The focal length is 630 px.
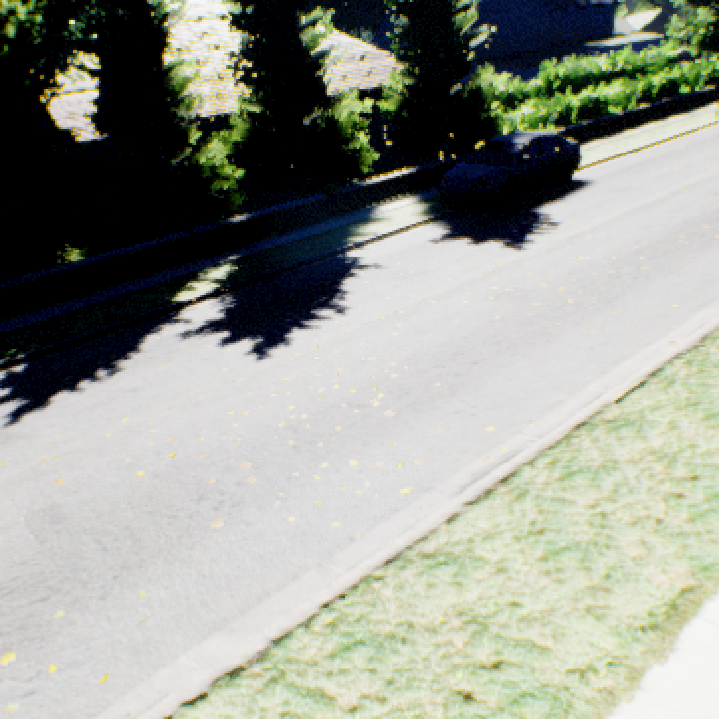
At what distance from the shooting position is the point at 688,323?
29.1 ft

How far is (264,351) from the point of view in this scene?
10.1 m

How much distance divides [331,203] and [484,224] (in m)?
5.28

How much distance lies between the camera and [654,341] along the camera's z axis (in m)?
8.51

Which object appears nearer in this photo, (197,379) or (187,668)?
(187,668)

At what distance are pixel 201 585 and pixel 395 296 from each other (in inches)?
289

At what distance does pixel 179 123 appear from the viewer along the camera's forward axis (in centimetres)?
1623

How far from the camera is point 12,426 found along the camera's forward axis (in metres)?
8.85

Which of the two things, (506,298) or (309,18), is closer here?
(506,298)

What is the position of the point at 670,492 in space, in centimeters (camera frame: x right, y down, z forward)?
(264, 113, 552)

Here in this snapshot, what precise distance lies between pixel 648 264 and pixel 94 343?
1021cm

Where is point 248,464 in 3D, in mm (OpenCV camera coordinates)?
(-1247, 1164, 7049)

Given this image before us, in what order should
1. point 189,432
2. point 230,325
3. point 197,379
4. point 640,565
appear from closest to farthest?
point 640,565
point 189,432
point 197,379
point 230,325

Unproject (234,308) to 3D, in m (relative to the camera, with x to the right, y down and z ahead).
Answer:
(-2.51, -1.03, 12.53)

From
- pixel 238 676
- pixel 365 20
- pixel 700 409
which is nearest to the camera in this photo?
pixel 238 676

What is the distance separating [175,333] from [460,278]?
17.9 feet

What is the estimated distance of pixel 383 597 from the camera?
4.86 meters

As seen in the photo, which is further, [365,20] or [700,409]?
[365,20]

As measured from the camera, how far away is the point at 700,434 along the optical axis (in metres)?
6.23

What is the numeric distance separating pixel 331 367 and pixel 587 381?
3.46 m

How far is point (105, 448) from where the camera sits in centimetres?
785

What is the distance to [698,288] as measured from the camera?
10.0 m

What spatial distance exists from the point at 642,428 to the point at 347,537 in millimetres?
3166
